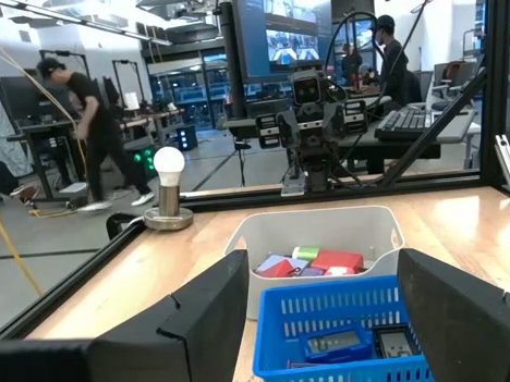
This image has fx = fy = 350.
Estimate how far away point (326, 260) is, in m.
0.445
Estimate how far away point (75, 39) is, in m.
4.425
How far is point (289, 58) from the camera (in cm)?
130.1
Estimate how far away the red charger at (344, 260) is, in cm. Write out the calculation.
Physical size ≈ 6.1 cm
Edge pixels: (314, 260), (363, 260)
Apparent size = 363 - 314 = 49 px
Depth = focal length × physical size / apparent size = 350 × 6.1 / 49 = 43.6 cm
